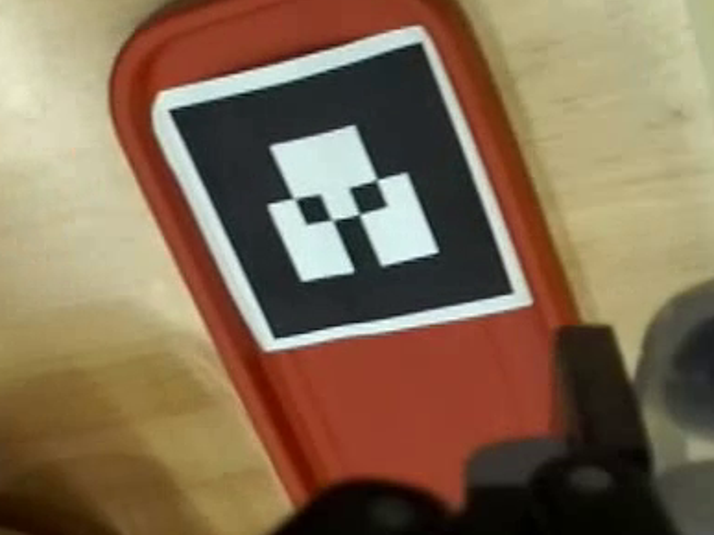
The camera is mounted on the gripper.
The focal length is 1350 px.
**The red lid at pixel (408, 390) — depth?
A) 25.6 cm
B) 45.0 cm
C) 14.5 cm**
B) 45.0 cm

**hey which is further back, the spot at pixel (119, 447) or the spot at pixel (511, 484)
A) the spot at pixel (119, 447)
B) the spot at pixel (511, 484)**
A) the spot at pixel (119, 447)

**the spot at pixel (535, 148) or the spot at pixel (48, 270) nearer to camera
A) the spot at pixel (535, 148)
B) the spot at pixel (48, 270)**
A) the spot at pixel (535, 148)

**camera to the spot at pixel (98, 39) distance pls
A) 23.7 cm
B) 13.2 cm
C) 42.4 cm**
C) 42.4 cm

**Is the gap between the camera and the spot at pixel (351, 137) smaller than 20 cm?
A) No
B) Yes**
A) No

